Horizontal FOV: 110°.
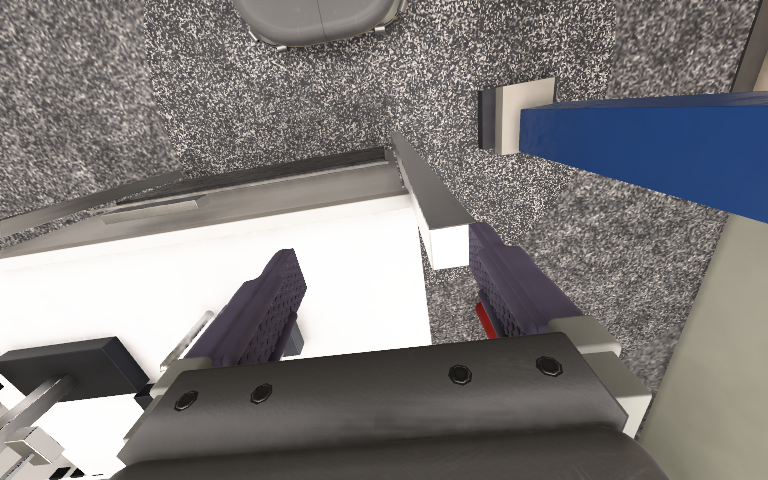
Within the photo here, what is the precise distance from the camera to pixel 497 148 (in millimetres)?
1095

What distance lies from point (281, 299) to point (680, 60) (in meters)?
1.664

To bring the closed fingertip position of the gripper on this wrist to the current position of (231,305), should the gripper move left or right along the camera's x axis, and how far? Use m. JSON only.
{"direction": "left", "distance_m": 0.061}

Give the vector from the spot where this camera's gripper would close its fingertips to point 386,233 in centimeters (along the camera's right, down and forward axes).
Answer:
(0.5, -2.0, 26.3)

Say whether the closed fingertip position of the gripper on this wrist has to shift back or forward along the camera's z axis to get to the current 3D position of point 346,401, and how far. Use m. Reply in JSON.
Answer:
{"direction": "back", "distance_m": 0.098}

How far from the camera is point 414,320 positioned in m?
0.490

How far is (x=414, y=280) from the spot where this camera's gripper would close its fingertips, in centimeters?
31.0

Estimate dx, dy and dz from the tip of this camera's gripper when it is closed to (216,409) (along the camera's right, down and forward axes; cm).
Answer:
(-3.5, 2.6, -9.5)

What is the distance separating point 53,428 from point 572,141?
4.759ft

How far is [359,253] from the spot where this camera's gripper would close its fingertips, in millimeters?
281

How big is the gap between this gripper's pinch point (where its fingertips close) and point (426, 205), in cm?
10.6

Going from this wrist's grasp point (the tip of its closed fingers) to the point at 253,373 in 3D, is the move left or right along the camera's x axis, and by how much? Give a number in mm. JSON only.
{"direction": "left", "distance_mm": 30}

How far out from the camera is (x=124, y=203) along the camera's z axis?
2.745 feet

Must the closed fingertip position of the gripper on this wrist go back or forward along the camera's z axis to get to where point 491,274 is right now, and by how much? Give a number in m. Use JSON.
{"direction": "back", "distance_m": 0.049}

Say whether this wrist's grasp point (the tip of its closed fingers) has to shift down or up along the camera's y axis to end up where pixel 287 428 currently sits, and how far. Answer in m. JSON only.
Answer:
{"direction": "down", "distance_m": 0.026}

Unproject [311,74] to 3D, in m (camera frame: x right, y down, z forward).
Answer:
(-0.281, -0.642, 1.055)

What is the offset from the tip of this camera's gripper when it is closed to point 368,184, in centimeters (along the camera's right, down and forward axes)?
(-3.4, -13.3, 44.8)

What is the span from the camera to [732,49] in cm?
103.1

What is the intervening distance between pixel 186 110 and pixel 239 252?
3.421 feet

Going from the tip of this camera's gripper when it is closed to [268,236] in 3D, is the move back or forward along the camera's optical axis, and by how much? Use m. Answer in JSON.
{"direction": "forward", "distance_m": 0.264}
